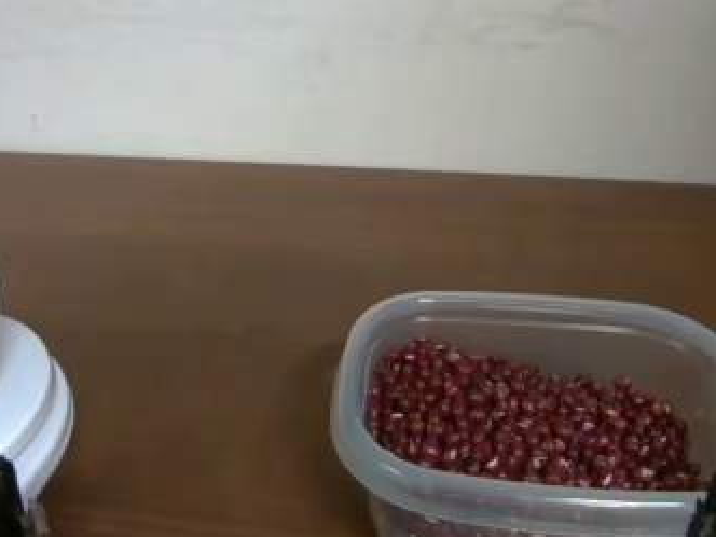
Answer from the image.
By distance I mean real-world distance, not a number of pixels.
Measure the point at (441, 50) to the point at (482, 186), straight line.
0.118 meters

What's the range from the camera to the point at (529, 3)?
0.541 meters

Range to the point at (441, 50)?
0.567 meters

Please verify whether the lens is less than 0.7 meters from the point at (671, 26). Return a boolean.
True

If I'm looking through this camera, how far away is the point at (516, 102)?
0.583 meters

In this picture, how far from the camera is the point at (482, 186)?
0.594 meters

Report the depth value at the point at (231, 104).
0.606 meters

